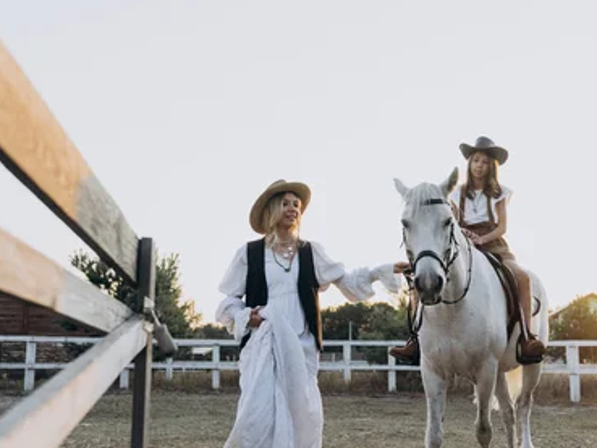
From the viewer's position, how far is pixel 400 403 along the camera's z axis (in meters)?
14.7

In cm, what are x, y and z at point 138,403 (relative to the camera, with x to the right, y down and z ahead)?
(-77, 86, 343)

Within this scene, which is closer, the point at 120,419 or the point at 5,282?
the point at 5,282

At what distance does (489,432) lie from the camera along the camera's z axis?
545 centimetres

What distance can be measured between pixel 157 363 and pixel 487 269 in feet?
50.9

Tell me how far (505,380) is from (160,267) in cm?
2046

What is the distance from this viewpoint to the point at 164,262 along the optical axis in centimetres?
2573

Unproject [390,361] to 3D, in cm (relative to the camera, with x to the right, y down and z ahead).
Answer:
(224, 335, 1745)

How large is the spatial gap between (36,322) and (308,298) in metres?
26.7

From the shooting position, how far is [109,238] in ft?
8.83

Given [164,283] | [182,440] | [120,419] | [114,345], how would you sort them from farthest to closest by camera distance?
[164,283]
[120,419]
[182,440]
[114,345]

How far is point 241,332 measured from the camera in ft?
15.3

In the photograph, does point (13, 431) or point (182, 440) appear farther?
point (182, 440)

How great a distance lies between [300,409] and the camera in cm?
442

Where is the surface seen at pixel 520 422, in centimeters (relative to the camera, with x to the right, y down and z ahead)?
(210, 188, 678)

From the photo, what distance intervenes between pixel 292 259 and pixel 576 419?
864cm

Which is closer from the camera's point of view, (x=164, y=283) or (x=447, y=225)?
(x=447, y=225)

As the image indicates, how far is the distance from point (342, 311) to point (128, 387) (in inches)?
1669

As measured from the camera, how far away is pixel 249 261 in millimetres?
4884

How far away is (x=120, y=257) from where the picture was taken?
2.97 meters

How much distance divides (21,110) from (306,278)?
331 cm

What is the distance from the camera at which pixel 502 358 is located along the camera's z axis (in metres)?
5.93

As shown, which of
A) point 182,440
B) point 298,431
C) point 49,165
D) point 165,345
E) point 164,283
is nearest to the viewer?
point 49,165
